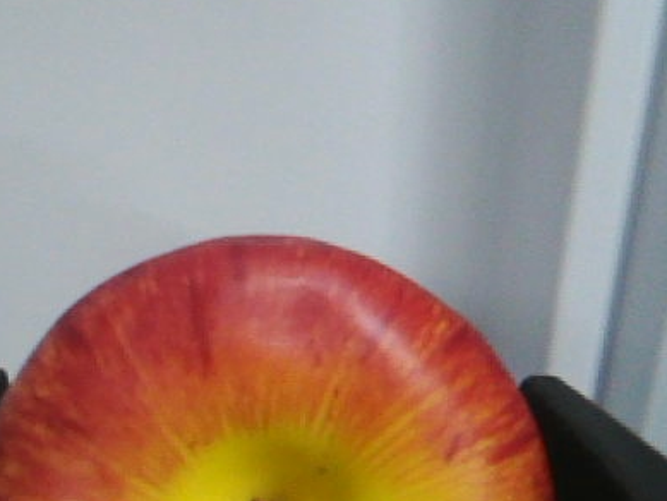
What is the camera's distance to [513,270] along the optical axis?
18.4cm

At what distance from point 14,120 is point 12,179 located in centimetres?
1.4

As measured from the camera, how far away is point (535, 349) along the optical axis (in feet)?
0.59

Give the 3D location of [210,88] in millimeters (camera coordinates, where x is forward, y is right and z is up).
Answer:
(184, -27, 36)

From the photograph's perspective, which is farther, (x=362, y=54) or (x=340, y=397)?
(x=362, y=54)

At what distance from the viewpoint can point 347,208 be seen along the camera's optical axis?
19.3 cm

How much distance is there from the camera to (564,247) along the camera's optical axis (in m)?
0.17

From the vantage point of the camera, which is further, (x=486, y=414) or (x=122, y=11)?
(x=122, y=11)

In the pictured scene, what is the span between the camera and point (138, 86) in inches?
7.33

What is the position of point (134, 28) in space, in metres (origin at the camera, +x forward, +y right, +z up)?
(0.182, -0.043, 0.049)

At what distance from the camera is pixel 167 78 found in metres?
0.18

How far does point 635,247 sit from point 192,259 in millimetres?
95

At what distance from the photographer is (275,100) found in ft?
0.60

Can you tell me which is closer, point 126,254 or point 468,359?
point 468,359

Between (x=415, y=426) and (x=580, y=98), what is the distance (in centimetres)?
8.8

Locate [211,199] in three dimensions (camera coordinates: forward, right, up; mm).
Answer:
(194, -28, 12)

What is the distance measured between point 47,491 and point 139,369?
16 millimetres

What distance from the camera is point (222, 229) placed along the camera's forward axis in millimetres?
196

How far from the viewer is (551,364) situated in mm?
179

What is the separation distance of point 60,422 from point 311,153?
0.11 metres

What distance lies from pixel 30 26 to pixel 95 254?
0.179ft
